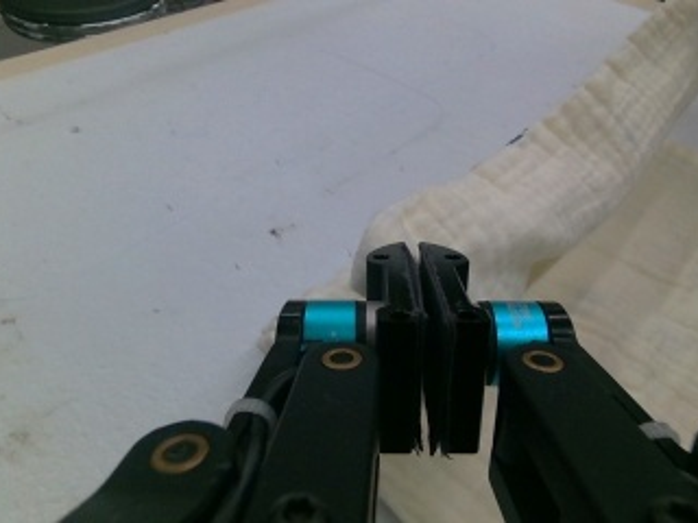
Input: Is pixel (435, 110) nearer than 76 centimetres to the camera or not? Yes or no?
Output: Yes.
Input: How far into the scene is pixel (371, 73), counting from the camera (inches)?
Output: 14.4 inches.
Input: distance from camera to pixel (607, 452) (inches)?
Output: 2.0 inches.
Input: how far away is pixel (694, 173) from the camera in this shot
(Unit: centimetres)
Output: 29.4 centimetres.
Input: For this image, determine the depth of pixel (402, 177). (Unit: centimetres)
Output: 27.3 centimetres.
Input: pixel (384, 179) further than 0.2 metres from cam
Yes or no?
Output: Yes.
